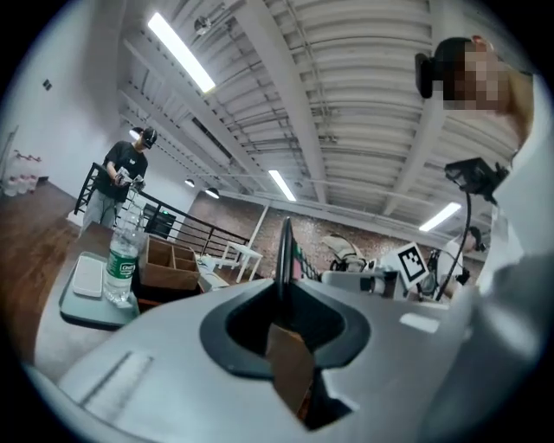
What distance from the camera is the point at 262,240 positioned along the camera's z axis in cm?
423.6

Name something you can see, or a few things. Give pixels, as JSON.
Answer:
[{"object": "calculator", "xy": [284, 247]}]

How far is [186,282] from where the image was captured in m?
0.365

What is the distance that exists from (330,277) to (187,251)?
52.8 centimetres

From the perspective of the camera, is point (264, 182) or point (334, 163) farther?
point (264, 182)

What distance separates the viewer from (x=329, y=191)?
335.5 centimetres

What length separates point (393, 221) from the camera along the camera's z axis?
2.420 m

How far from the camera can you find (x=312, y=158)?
81.46 inches

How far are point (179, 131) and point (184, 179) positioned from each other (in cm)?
294.1

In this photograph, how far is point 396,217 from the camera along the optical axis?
2.705 metres

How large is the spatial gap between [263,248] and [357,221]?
2902mm

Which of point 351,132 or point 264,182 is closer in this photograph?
point 351,132

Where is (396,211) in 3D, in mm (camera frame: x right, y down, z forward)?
(2994, -105, 2613)

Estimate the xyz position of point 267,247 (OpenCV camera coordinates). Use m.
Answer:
(-0.337, 0.998, 4.082)

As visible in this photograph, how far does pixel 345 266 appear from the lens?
0.675 metres

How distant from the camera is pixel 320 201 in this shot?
336.7 cm

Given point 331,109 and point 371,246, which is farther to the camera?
point 371,246

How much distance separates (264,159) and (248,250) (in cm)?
235.2
